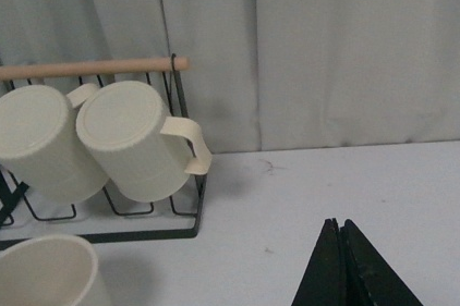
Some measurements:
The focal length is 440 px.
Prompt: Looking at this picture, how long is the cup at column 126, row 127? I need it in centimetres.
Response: I'd say 11.8 cm.

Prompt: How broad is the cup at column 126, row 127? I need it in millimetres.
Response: Looks like 74 mm.

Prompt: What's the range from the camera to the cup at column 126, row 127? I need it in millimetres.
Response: 365 mm, roughly.

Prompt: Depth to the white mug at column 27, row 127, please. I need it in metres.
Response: I'd say 0.359 m.

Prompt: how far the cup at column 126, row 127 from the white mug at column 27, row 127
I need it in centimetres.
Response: Best guess: 8.1 cm.

